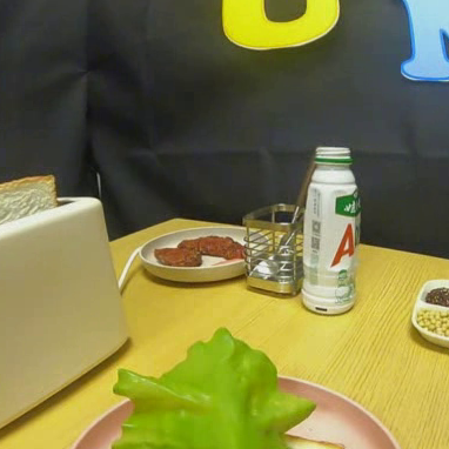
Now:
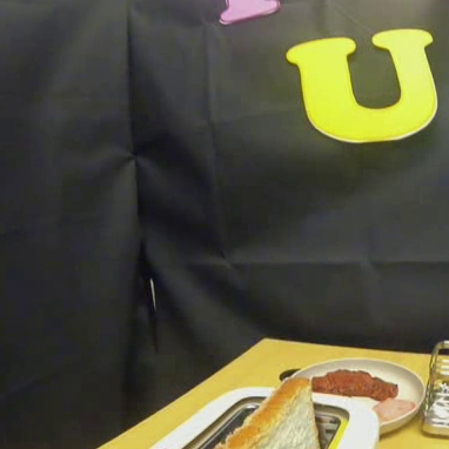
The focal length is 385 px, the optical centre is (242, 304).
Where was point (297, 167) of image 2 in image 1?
[215, 74]
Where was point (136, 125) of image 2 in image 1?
[91, 46]
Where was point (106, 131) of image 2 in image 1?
[63, 52]
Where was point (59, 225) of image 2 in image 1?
[12, 128]
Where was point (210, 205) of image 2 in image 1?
[142, 108]
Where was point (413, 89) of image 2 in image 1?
[318, 5]
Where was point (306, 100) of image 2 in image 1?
[224, 18]
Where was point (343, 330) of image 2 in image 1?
[244, 217]
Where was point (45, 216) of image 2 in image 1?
[0, 122]
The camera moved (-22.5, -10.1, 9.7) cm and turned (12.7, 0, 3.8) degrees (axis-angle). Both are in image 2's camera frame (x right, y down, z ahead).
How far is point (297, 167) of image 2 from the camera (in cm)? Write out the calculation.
Same point in image 1: (215, 74)
Lens distortion: too large to triangulate
Depth ≈ 78.7 cm
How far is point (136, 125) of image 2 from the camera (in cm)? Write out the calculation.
Same point in image 1: (91, 46)
Lens distortion: too large to triangulate
Depth ≈ 95.3 cm
